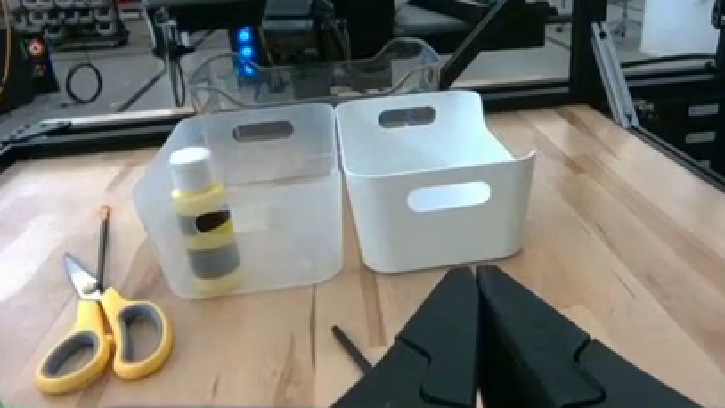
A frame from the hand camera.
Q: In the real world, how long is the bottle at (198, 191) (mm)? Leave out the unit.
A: 106
